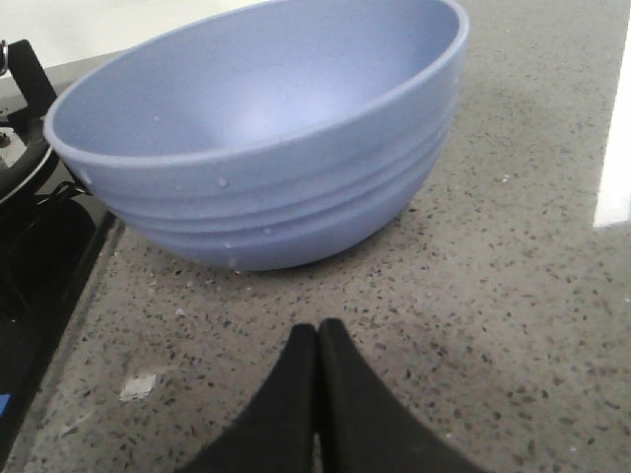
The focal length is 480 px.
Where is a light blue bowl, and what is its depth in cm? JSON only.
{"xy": [267, 148], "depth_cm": 11.6}
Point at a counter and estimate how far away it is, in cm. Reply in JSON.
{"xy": [473, 297], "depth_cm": 16.4}
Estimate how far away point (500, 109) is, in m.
0.263
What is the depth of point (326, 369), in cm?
9.1
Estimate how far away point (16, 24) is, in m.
0.501
